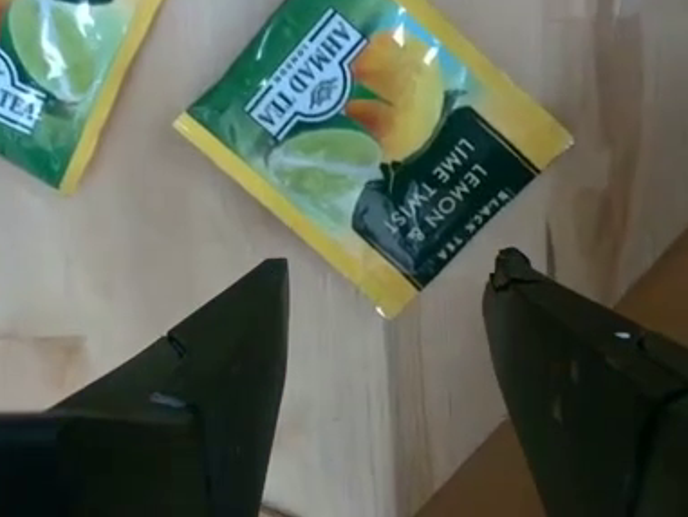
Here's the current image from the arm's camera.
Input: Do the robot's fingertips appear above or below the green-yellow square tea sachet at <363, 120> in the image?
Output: In the image, the robot's fingertips are below the green-yellow square tea sachet at <363, 120>.
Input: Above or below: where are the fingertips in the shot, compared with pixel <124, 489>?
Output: In the shot, the fingertips are above pixel <124, 489>.
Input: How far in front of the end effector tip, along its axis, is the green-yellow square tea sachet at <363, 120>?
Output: Close to 46 millimeters.
